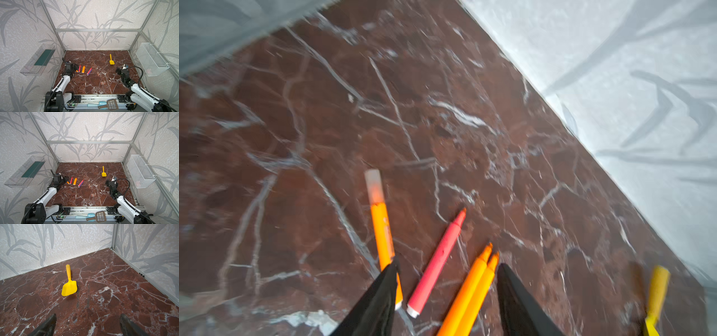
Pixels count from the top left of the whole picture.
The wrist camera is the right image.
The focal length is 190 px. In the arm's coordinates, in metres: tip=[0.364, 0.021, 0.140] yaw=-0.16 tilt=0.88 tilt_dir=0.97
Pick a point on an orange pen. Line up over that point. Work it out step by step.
Orange pen: at (383, 232)
Going straight down, the gripper lands at: (392, 252)
Gap right in the image ≈ -0.011 m
Gap up in the image ≈ 0.018 m
Image right, in the arm's axes = (cos(yaw), sin(yaw)) = (cos(-0.16), sin(-0.16)) = (0.987, -0.159)
Image up, in the arm's axes = (-sin(yaw), cos(yaw)) = (0.159, 0.987)
Move = gap right · image right + gap up · image up = -0.011 · (0.987, -0.159) + 0.018 · (0.159, 0.987) = (-0.008, 0.020) m
New position = tip + move = (0.364, 0.021) + (-0.008, 0.020) = (0.356, 0.041) m
Distance to move = √((-0.008)² + 0.020²) = 0.022 m
Lined up already (within 0.02 m)? 0.022 ≥ 0.02, so no
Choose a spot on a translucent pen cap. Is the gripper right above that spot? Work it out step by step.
Translucent pen cap: at (373, 183)
Going straight down, the gripper lands at: (392, 252)
Gap right in the image ≈ -0.025 m
Gap up in the image ≈ 0.066 m
Image right, in the arm's axes = (cos(yaw), sin(yaw)) = (cos(-0.16), sin(-0.16)) = (0.987, -0.159)
Image up, in the arm's axes = (-sin(yaw), cos(yaw)) = (0.159, 0.987)
Move = gap right · image right + gap up · image up = -0.025 · (0.987, -0.159) + 0.066 · (0.159, 0.987) = (-0.014, 0.069) m
New position = tip + move = (0.364, 0.021) + (-0.014, 0.069) = (0.350, 0.090) m
Distance to move = √((-0.014)² + 0.069²) = 0.070 m
Lined up (within 0.02 m)? 0.070 ≥ 0.02, so no
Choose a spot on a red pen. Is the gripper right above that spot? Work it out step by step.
Red pen: at (438, 262)
Going straight down, the gripper lands at: (392, 252)
Gap right in the image ≈ 0.052 m
Gap up in the image ≈ -0.012 m
Image right, in the arm's axes = (cos(yaw), sin(yaw)) = (cos(-0.16), sin(-0.16)) = (0.987, -0.159)
Image up, in the arm's axes = (-sin(yaw), cos(yaw)) = (0.159, 0.987)
Move = gap right · image right + gap up · image up = 0.052 · (0.987, -0.159) + (-0.012) · (0.159, 0.987) = (0.049, -0.020) m
New position = tip + move = (0.364, 0.021) + (0.049, -0.020) = (0.413, 0.001) m
Distance to move = √(0.049² + (-0.020)²) = 0.053 m
Lined up (within 0.02 m)? 0.053 ≥ 0.02, so no
